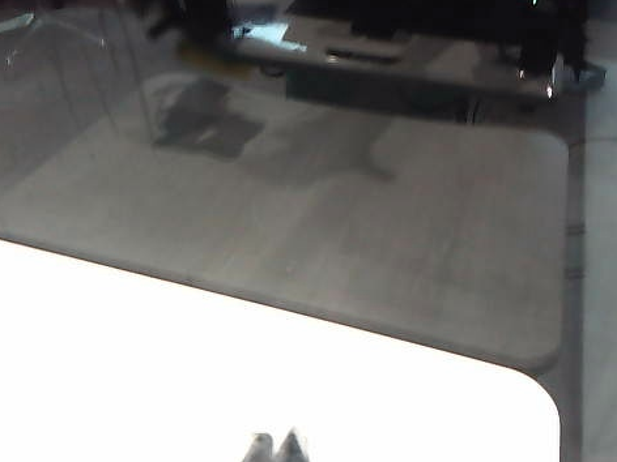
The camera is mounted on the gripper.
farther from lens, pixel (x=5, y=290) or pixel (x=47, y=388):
Pixel (x=5, y=290)
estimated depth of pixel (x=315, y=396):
57.1 cm
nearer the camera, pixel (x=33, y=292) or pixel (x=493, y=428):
Pixel (x=493, y=428)
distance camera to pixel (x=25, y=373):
59.7 cm
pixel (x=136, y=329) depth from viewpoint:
63.6 cm
